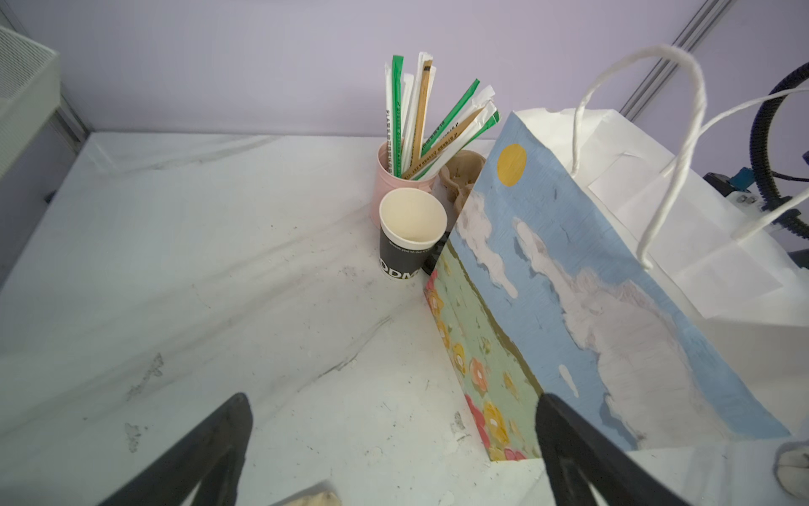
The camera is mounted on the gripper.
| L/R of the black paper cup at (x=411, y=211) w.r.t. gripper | right |
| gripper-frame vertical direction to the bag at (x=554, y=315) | down |
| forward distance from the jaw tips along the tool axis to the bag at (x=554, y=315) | 96 millimetres |
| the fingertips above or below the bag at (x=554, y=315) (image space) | below |
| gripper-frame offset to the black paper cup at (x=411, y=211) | right by 25 millimetres, down by 47 millimetres, forward by 315 millimetres |
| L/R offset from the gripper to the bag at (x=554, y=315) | right by 113 millimetres |
